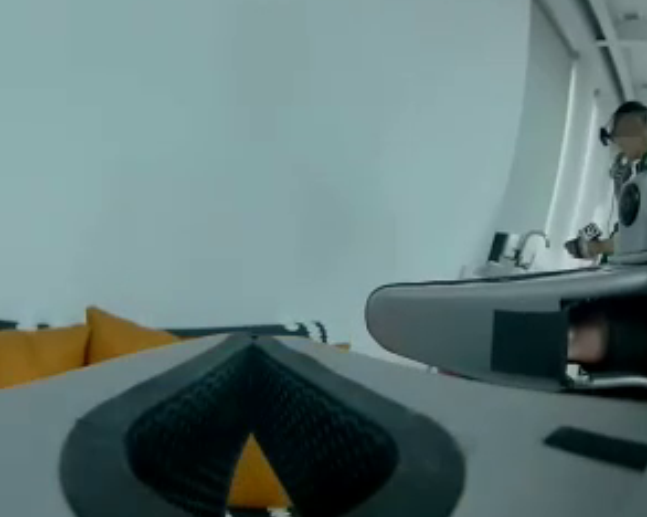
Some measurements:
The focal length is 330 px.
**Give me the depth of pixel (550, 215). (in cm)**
212.2

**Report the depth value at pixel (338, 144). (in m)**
0.861

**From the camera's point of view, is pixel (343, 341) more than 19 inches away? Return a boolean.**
true

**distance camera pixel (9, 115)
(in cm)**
39.9

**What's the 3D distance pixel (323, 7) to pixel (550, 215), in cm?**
212.1

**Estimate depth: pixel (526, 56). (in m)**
1.355

